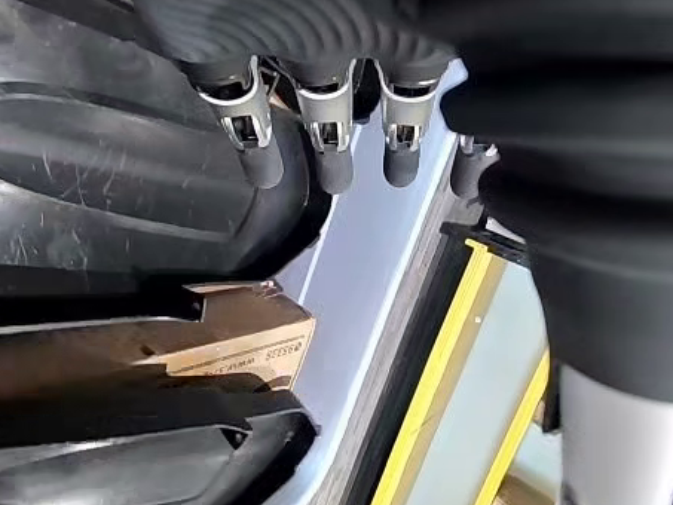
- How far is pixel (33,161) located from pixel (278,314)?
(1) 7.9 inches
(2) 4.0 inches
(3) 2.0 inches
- 1
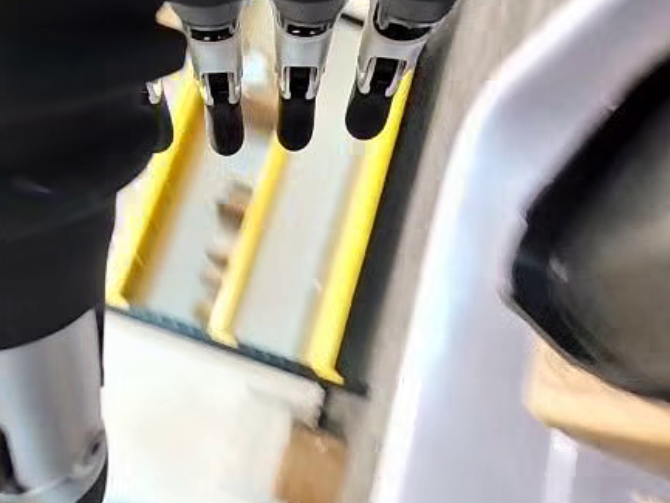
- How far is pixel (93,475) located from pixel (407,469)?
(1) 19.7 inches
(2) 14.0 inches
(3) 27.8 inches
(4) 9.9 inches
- 4
